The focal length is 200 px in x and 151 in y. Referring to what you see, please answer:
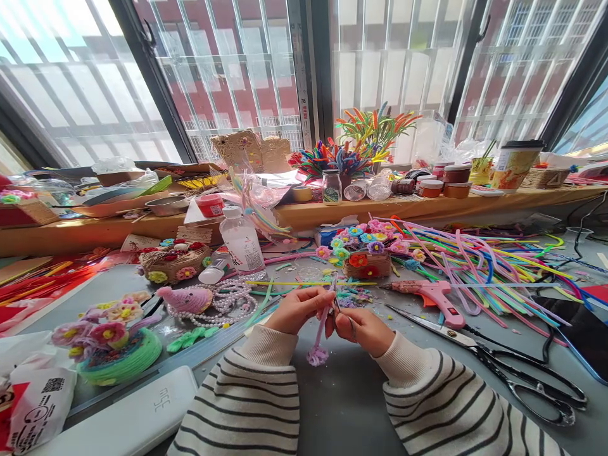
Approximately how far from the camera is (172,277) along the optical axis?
45.2cm

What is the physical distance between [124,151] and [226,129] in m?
0.54

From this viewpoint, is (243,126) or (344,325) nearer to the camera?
(344,325)

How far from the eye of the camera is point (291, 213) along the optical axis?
0.55 meters

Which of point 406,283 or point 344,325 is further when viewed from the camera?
point 406,283

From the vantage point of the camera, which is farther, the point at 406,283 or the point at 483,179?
the point at 483,179

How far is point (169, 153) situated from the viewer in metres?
1.07

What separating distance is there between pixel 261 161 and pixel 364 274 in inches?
37.57

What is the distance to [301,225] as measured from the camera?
0.57 metres

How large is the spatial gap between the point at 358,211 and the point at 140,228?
616 mm

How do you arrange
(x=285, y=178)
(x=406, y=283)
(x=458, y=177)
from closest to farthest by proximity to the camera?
1. (x=406, y=283)
2. (x=458, y=177)
3. (x=285, y=178)

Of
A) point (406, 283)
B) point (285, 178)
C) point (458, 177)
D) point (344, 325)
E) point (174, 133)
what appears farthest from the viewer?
point (174, 133)

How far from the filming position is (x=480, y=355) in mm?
254

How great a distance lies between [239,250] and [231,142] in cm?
93.6

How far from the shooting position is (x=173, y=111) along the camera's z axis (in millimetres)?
960

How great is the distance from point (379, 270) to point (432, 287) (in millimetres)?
102

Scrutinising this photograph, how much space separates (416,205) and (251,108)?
1.02 m

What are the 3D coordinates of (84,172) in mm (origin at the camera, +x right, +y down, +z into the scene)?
(-796, -272, 792)

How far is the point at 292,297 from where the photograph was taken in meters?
0.28

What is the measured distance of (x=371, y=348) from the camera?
0.22 metres

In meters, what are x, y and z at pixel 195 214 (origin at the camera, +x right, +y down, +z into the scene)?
(-0.279, -0.047, 0.544)

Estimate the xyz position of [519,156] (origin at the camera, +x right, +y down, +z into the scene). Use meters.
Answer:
(0.583, -0.257, 0.492)

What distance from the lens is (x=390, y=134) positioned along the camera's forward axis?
0.86 metres
